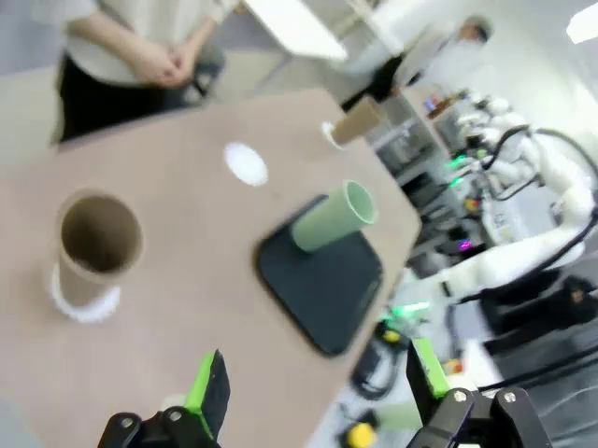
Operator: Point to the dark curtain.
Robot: I can't tell, because I don't see any dark curtain.
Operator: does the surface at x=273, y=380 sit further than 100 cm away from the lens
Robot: No
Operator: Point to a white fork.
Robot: I can't spot any white fork.
